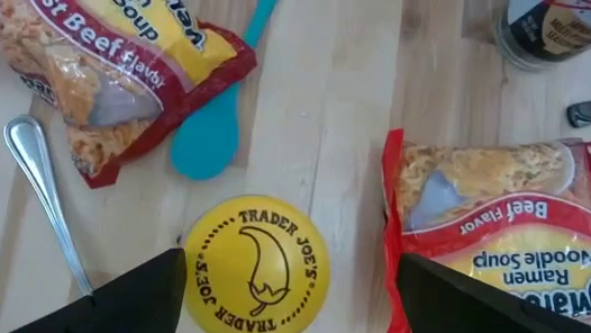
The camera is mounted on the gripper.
How far apart are the jaw tips and the ramen packet near x=497, y=220?
[A] 142 millimeters [B] 499 millimeters [C] 266 millimeters
A
How far above or below the gripper's pointing line does the seasoning jar near x=256, y=271 sit in the in-hand camera?
4 millimeters down
Which way is the teal spoon near x=214, y=119 from the fingertips, left or right, and how far?
[A] 38 millimeters left [B] 38 millimeters right
A
In this wrist-cam shot, is the seasoning jar near x=256, y=271 right of the fingers?
[A] Yes [B] No
B
